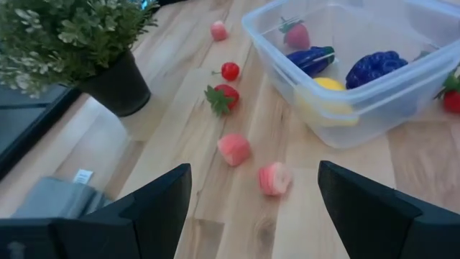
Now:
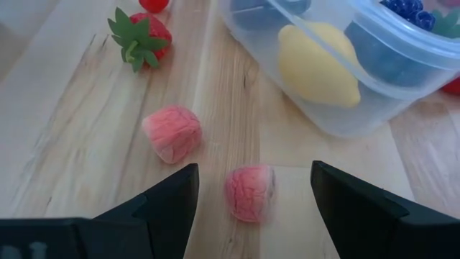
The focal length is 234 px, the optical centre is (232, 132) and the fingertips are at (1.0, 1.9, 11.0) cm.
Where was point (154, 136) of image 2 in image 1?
[223, 150]
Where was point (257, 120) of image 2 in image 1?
[287, 140]
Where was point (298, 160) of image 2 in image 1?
[312, 163]
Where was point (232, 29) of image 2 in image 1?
[276, 86]
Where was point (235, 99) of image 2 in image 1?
[274, 129]
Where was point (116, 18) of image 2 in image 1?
[207, 89]
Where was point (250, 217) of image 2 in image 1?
[269, 192]
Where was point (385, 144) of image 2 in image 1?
[381, 153]
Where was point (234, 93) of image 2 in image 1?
[274, 125]
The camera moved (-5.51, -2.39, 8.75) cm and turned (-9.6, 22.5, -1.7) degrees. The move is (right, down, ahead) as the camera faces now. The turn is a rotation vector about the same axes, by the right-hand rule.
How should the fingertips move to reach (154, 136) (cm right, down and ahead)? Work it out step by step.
Same point in image 1: (223, 150)
Lens distortion: small
With the camera's turn undone = (223, 150) rotated by (9.6, -22.5, 1.7) degrees = (124, 108)
Shift in x = 124 - 154 = -30 px
Pixels from centre = 124 - 232 = -108 px
Depth = (focal length * move right - pixels from centre * move ahead) / shift = (234 * (-5.51) - (-108) * 8.75) / (-30) = (-1289.34 - (-945)) / (-30) = -344.34 / (-30) = 11.5 cm
Right of the camera = (x - centre x) * depth / focal length = (154 - 232) * 11.5 / 234 = -3.8 cm
Down from the camera = (y - centre y) * depth / focal length = (136 - 132) * 11.5 / 234 = 0.2 cm
From the fingertips = (right, down, depth) - fingertips = (-3.8, 0.2, 11.5) - (1.0, 1.9, 11.0) = (-4.8, -1.7, 0.5) cm
Would closing now pinch that exact spot? maybe
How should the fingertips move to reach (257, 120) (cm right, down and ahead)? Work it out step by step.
Same point in image 1: (287, 140)
Lens distortion: small
With the camera's turn undone = (287, 140) rotated by (9.6, -22.5, 1.7) degrees = (194, 101)
Shift in x = 194 - 257 = -63 px
Pixels from centre = 194 - 232 = -38 px
Depth = (focal length * move right - pixels from centre * move ahead) / shift = (234 * (-5.51) - (-38) * 8.75) / (-63) = (-1289.34 - (-332.5)) / (-63) = -956.84 / (-63) = 15.2 cm
Right of the camera = (x - centre x) * depth / focal length = (257 - 232) * 15.2 / 234 = 1.6 cm
Down from the camera = (y - centre y) * depth / focal length = (120 - 132) * 15.2 / 234 = -0.8 cm
From the fingertips = (right, down, depth) - fingertips = (1.6, -0.8, 15.2) - (1.0, 1.9, 11.0) = (0.6, -2.7, 4.2) cm
Would closing now pinch that exact spot? no
